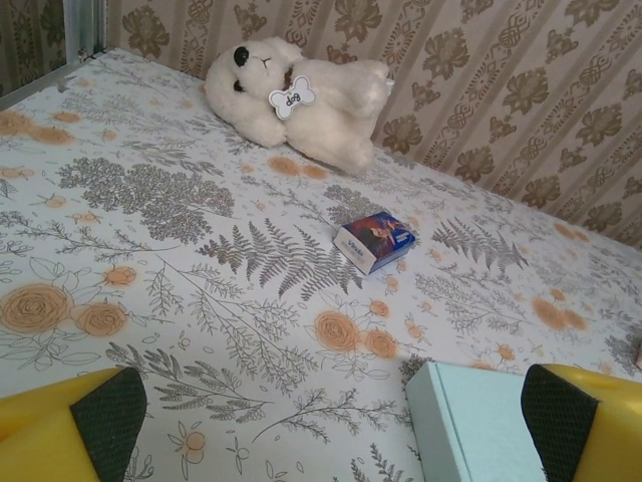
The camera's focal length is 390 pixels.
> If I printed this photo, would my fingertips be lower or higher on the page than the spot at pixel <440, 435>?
Higher
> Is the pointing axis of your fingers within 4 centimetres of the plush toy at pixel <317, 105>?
Yep
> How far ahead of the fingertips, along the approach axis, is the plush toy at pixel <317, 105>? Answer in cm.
About 42.2 centimetres
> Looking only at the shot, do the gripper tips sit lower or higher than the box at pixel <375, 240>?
Lower
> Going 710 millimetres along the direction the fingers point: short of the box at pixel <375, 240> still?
Nope
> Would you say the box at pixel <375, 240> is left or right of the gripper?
Right
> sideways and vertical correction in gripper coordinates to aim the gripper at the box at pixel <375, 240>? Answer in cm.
Right 4.8 centimetres; down 9.9 centimetres
